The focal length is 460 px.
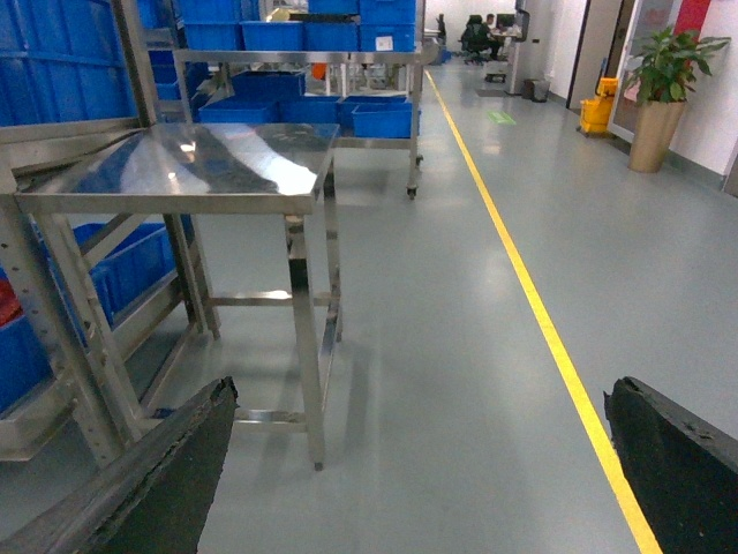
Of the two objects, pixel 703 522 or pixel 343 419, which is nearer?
pixel 703 522

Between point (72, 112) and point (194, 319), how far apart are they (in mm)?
806

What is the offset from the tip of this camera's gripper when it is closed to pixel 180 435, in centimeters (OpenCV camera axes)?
(-4.2, 0.2, -2.3)

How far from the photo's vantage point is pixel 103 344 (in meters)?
1.040

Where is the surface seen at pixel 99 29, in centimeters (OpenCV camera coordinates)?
(-73.3, -67.8, 121.3)

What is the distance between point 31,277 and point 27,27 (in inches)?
22.17

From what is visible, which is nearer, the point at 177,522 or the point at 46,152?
the point at 177,522

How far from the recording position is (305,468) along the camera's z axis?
1260 mm

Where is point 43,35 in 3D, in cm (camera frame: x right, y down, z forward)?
(-74.9, -56.4, 103.4)

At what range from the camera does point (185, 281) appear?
1621 millimetres

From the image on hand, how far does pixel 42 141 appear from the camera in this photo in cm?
92.1

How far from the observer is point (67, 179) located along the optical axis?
2.983 ft

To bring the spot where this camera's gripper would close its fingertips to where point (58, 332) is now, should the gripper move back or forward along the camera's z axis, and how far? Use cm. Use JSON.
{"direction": "forward", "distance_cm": 86.1}

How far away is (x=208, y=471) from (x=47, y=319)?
1066 mm

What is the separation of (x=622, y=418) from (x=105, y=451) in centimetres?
134.0

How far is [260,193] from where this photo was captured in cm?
84.2

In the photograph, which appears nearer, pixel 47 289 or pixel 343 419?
pixel 47 289

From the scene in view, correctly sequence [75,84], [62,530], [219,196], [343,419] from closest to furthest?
[62,530]
[219,196]
[75,84]
[343,419]

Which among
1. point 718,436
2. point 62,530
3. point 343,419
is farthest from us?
point 343,419

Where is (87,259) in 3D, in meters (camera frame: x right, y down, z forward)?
(-0.607, -0.058, 0.961)

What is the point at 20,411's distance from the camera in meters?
0.947

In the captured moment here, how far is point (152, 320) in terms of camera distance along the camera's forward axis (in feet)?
4.849

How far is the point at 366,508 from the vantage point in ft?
3.795

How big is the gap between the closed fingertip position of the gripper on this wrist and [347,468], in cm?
125.4

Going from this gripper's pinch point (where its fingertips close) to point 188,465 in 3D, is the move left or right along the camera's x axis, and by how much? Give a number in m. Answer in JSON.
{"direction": "left", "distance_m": 0.041}

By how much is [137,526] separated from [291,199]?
0.803 m

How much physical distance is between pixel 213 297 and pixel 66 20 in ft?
2.889
